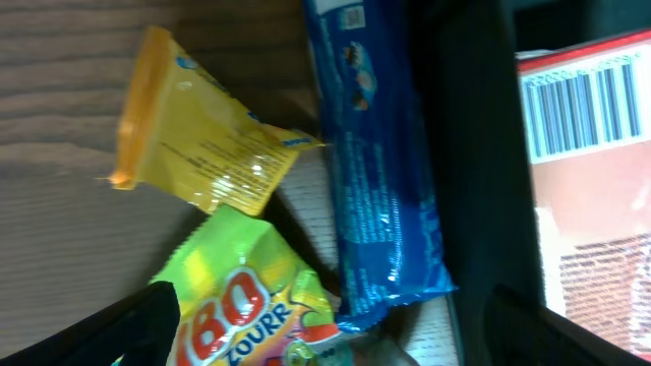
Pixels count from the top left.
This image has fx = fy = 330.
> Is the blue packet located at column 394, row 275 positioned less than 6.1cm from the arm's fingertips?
Yes
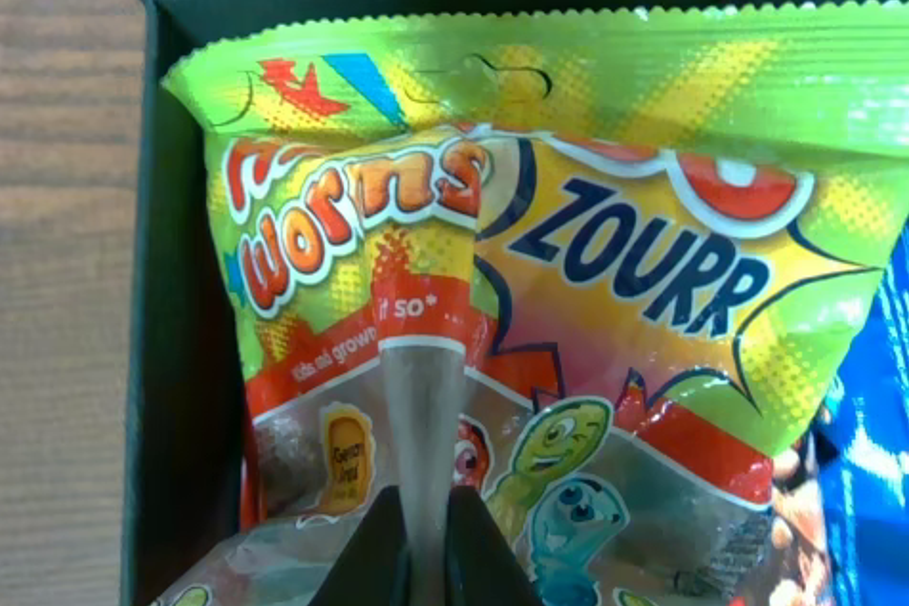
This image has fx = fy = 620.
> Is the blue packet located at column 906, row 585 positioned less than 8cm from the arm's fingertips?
No
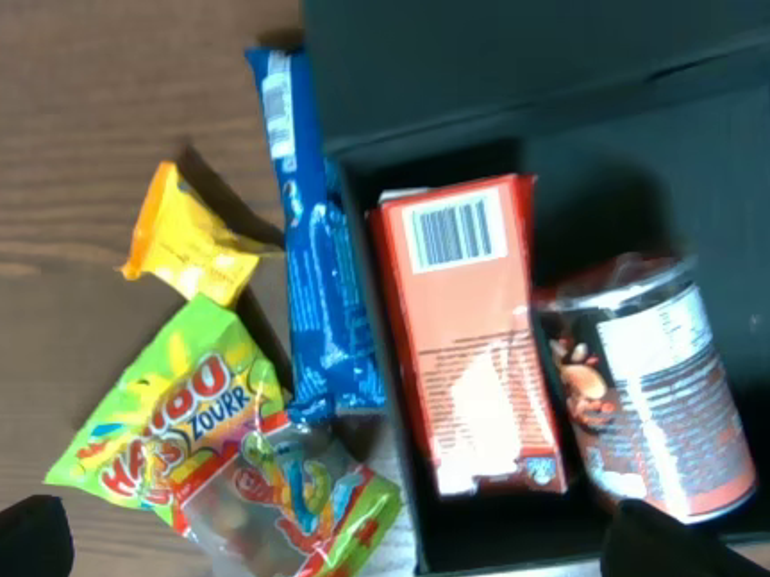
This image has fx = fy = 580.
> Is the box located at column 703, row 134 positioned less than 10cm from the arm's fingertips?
No
